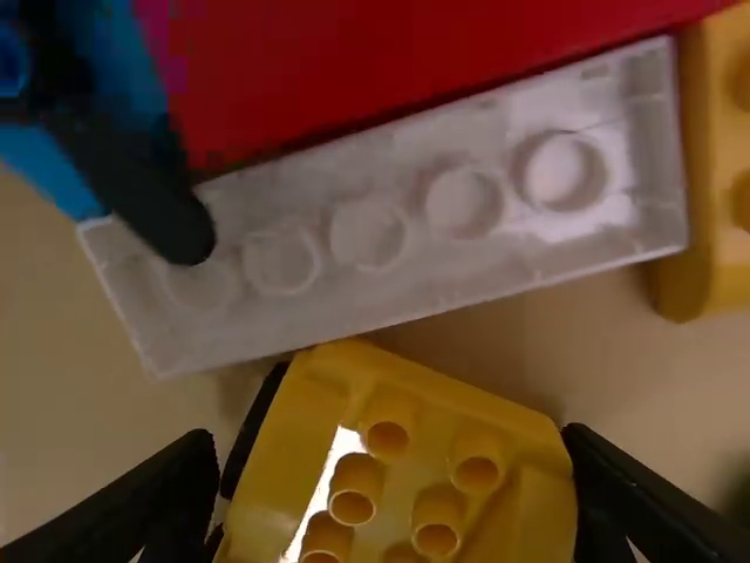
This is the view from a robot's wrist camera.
(1) Is the long white block at pixel (422, 205) inside 0.03 m of the manipulator's finger tips?
Solution: no
(2) From the jaws, how far left or right is the red block at pixel (410, 60)? In meters, please.
Solution: right: 0.002 m
(3) How far apart are the jaw tips and the yellow block at pixel (387, 405)? In meters, please.
Solution: 0.022 m
